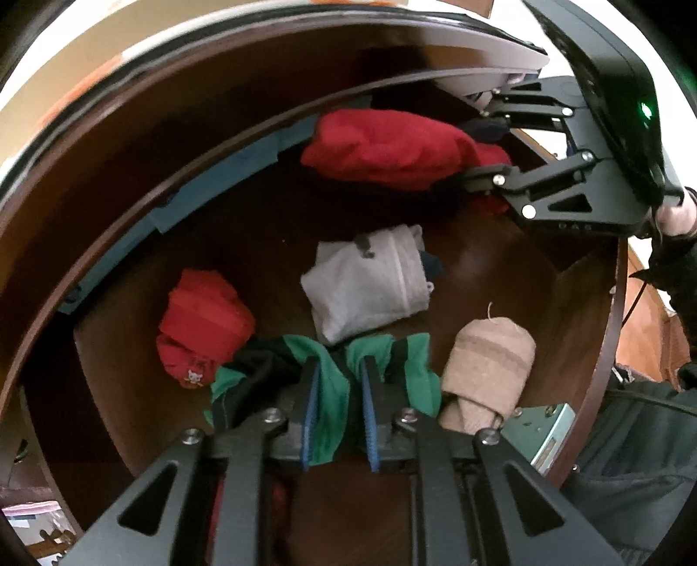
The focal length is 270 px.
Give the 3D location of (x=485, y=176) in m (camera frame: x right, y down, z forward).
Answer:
(0.095, -0.079, 0.142)

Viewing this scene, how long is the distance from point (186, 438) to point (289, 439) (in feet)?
0.11

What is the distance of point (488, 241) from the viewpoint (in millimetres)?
220

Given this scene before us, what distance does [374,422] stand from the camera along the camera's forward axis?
0.258 ft

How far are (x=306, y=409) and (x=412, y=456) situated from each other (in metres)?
0.04

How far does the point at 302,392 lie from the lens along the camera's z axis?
0.313 feet

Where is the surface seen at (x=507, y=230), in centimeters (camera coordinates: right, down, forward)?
(16.9, -6.8, 22.7)

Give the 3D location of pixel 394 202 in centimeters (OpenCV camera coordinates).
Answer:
(4.9, -8.7, 22.9)

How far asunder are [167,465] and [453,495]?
77 millimetres

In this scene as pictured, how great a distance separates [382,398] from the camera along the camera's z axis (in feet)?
0.30

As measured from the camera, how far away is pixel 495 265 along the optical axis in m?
0.21

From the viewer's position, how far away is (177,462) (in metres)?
0.06

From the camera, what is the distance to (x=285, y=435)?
0.07 m

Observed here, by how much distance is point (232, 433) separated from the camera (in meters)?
0.07

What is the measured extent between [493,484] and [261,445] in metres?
0.07

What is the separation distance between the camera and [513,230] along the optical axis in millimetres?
228
